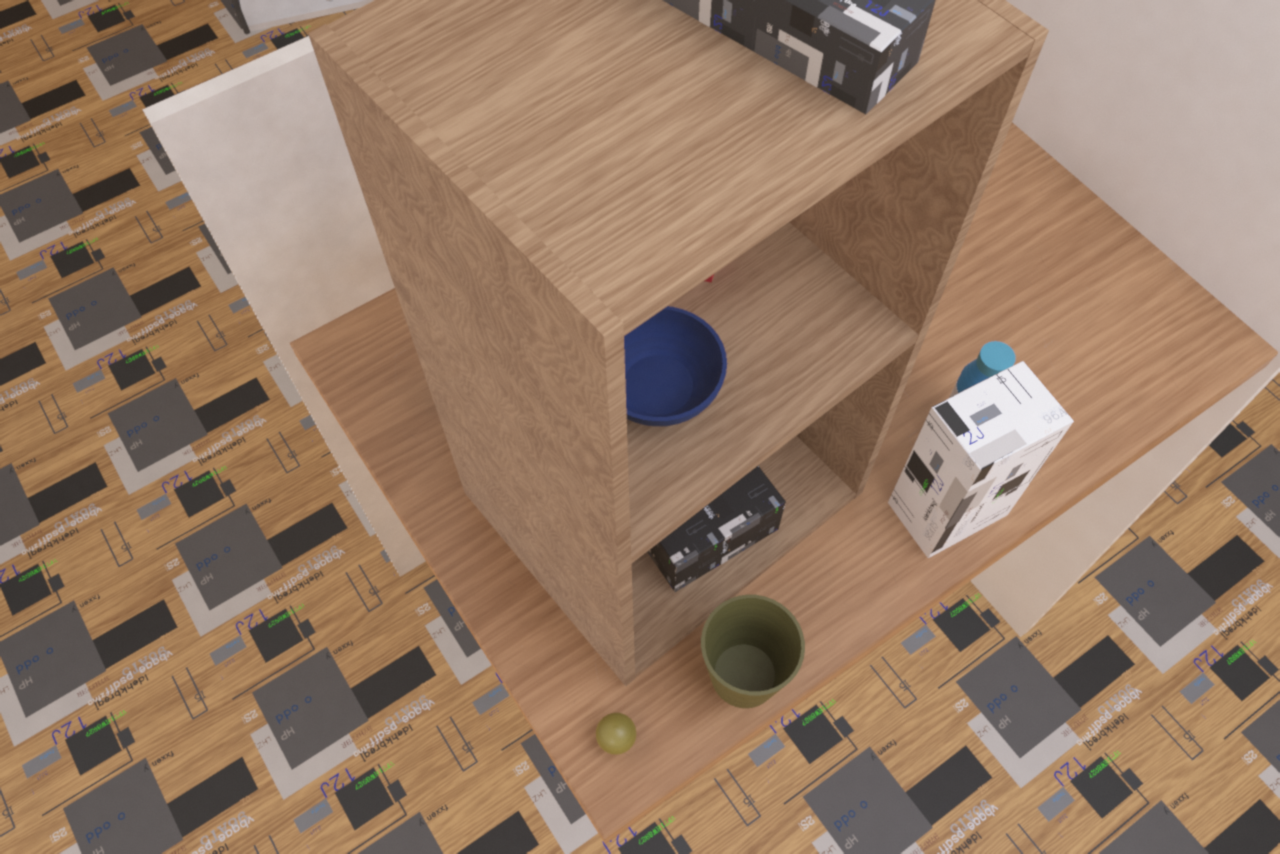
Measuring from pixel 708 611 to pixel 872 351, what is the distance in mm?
302

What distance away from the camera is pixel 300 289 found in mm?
1229

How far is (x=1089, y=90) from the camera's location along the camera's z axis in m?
1.127

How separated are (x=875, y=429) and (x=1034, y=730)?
43.75 inches

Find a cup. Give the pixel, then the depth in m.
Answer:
(751, 649), 0.944 m

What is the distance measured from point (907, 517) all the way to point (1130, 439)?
24.6 cm

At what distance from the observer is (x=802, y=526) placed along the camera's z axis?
3.257 ft

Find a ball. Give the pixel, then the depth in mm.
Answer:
(616, 733), 881 mm

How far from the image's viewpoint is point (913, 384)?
1077 mm

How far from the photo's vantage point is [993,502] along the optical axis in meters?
0.938

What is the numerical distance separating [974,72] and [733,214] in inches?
5.94

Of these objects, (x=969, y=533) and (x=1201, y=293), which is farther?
(x=1201, y=293)

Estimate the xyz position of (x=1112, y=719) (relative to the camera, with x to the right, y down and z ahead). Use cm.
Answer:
(78.3, 48.5, 179.8)

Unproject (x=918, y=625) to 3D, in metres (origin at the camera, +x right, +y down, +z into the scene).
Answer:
(0.482, 0.343, 1.878)

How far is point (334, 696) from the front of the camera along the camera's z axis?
5.985ft

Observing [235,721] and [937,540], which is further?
[235,721]

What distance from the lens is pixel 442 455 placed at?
1.042 meters

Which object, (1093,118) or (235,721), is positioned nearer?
(1093,118)

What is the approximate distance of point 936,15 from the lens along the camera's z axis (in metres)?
0.553
